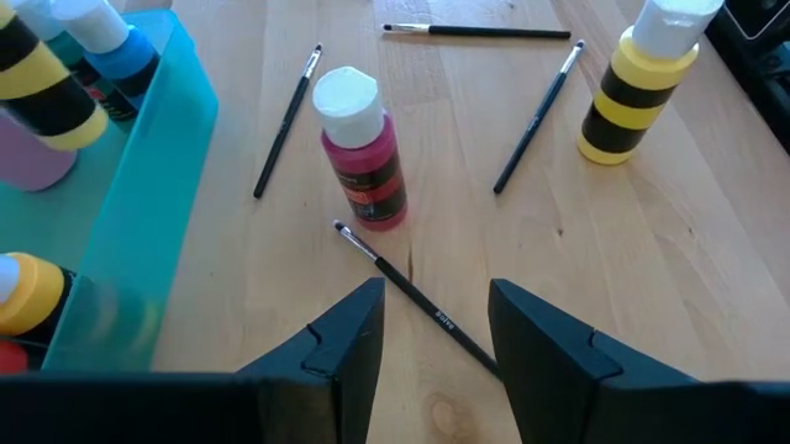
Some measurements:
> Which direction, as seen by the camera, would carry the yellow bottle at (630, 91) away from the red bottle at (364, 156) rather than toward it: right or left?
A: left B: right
B
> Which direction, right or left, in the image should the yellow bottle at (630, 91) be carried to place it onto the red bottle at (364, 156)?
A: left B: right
A
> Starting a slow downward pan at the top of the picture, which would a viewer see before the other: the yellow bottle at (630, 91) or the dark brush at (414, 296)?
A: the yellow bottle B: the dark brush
A
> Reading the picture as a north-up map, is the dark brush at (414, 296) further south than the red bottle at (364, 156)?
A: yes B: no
A
